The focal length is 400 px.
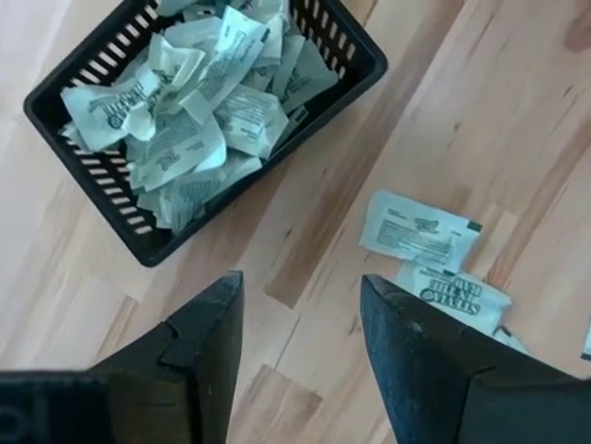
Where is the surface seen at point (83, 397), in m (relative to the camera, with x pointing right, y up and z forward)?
(-0.019, -0.016, 0.035)

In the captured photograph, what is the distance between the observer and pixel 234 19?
0.193 meters

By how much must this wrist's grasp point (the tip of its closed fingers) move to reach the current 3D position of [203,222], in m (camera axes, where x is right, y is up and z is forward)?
(-0.050, 0.020, 0.090)

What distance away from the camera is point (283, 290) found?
0.819 feet

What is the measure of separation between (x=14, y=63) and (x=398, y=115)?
254mm

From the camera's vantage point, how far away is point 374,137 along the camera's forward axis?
241 mm

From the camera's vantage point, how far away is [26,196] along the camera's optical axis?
0.260 m

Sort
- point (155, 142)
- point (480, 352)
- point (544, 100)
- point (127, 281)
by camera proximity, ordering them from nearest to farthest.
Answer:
point (480, 352) → point (155, 142) → point (544, 100) → point (127, 281)

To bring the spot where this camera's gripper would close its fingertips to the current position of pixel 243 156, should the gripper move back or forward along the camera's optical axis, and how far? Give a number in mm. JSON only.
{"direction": "forward", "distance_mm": 101}

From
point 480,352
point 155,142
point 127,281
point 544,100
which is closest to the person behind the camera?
point 480,352

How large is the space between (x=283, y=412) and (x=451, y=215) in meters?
0.160

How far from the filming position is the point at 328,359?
0.249m

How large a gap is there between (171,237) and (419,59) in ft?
0.576

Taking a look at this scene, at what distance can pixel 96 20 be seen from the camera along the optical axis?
0.820ft

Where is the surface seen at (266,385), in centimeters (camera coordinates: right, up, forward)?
(-1.9, -10.5, 25.3)

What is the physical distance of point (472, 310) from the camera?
239 millimetres

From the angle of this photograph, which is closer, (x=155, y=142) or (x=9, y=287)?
(x=155, y=142)

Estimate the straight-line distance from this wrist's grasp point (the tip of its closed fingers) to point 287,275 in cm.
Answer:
14.0

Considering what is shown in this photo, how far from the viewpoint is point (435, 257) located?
237 millimetres

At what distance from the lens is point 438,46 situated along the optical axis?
9.28 inches

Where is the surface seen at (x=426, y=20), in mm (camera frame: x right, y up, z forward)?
(75, 116, 235)

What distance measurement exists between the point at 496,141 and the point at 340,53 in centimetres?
10.4

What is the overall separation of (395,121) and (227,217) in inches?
4.61

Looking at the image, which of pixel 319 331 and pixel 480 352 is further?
pixel 319 331

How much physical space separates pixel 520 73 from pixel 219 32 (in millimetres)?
169

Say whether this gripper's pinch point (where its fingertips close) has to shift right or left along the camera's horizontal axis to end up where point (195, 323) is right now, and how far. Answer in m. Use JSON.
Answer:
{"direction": "left", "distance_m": 0.022}

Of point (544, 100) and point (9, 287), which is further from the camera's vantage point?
point (9, 287)
